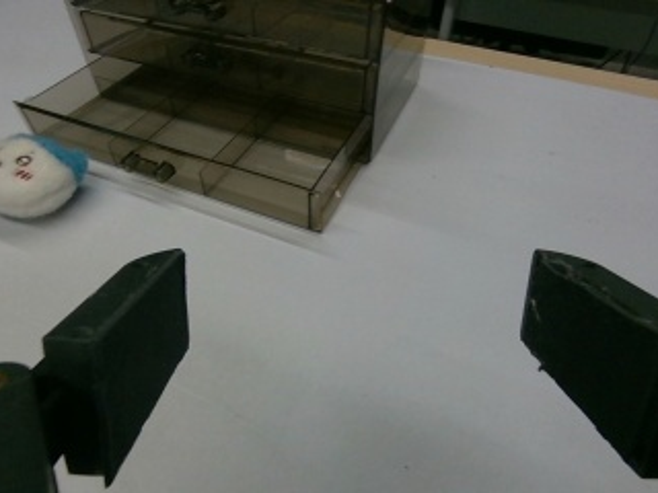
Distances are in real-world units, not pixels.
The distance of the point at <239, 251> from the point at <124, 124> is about 160 millimetres.
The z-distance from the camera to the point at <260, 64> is 282 millimetres.
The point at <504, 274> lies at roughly 240 millimetres from the camera.
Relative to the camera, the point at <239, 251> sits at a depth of 247 millimetres.
